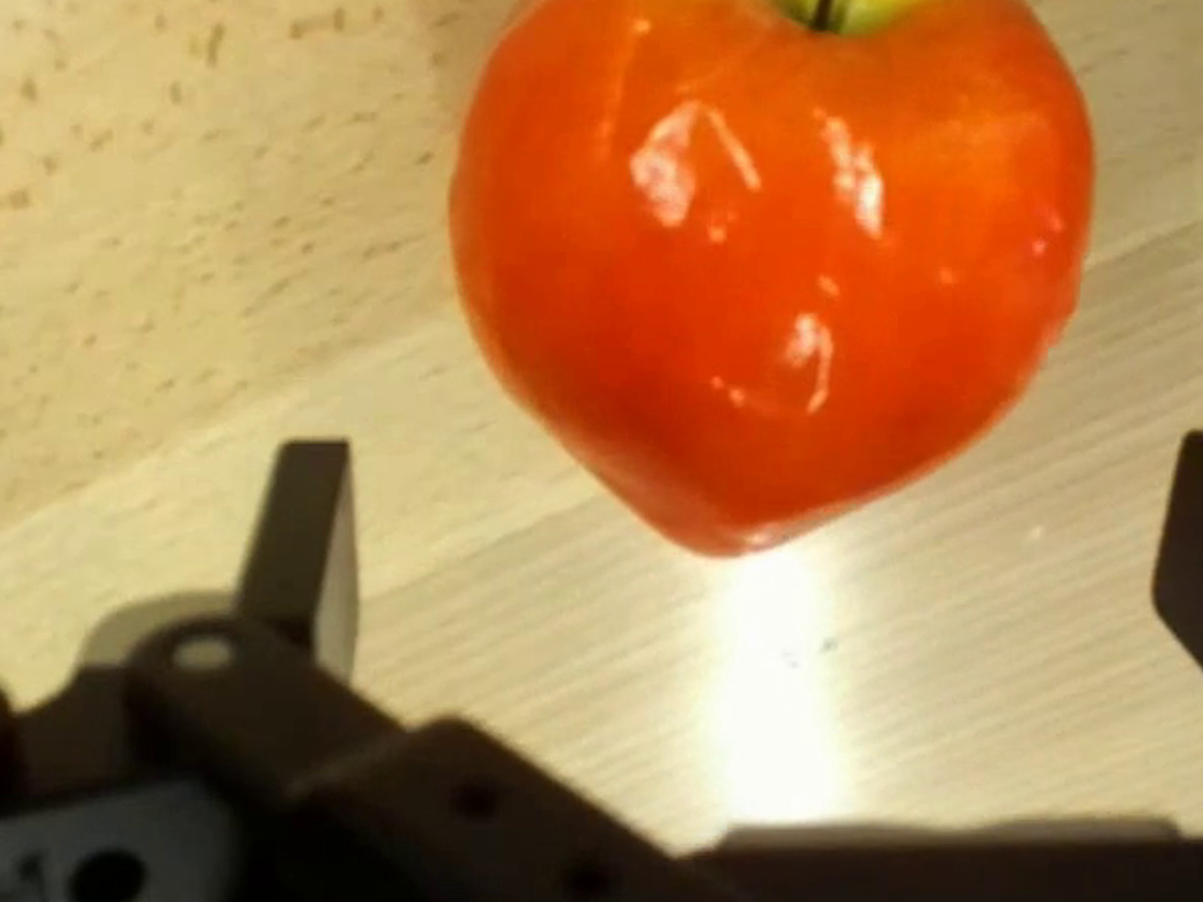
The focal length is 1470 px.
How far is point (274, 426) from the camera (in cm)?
25.4
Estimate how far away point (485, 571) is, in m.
0.263
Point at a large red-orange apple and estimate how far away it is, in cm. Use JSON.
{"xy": [776, 185], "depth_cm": 16.1}
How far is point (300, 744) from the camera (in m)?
0.101
